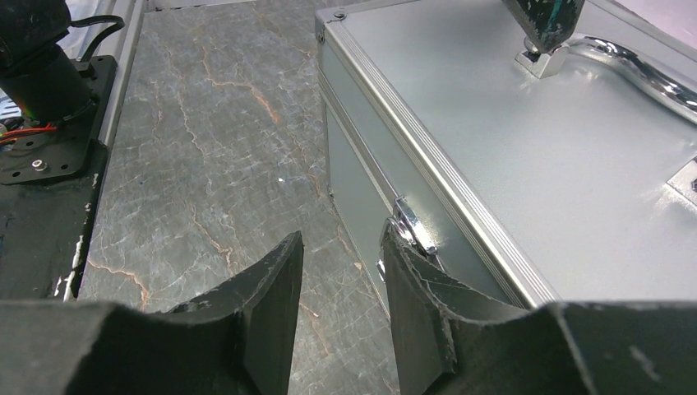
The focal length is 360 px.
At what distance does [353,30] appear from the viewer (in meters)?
0.178

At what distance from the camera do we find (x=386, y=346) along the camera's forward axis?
239mm

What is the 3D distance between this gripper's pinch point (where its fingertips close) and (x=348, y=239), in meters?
0.140

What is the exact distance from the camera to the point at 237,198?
1.029 ft

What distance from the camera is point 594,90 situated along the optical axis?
15.0 centimetres

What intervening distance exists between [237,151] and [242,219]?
0.083 m

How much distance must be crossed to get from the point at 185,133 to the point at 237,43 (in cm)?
17.6

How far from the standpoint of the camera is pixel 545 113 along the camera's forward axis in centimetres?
14.2

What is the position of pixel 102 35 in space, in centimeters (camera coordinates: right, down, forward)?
(-29.4, -19.6, 42.4)

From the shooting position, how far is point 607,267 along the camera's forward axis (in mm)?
101

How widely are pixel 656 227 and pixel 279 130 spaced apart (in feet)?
1.037

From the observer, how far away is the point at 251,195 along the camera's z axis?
316 millimetres

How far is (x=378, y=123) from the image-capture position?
155 mm

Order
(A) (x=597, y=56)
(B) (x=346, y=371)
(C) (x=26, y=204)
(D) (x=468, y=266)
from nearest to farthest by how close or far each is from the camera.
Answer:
(D) (x=468, y=266) < (A) (x=597, y=56) < (B) (x=346, y=371) < (C) (x=26, y=204)

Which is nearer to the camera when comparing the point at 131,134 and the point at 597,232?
the point at 597,232

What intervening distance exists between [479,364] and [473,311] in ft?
0.069

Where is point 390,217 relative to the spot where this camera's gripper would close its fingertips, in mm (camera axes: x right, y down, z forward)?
(22, -8, 21)

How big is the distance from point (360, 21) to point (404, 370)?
16.3cm

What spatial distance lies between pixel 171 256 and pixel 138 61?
30.0cm

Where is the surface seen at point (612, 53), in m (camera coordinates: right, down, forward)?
(0.118, -0.064, 0.157)

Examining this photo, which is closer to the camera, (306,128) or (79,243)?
(79,243)

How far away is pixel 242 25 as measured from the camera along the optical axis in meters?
0.497

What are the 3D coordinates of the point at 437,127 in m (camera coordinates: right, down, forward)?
(0.035, -0.027, 0.137)

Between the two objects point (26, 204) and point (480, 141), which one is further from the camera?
point (26, 204)

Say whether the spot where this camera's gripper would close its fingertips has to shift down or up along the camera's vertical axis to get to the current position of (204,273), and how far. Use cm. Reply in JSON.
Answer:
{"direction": "down", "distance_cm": 4.1}

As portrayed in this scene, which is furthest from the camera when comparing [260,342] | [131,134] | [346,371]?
[131,134]

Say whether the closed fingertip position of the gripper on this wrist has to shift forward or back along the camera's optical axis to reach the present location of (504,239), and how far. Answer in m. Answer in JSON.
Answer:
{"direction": "back", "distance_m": 0.041}
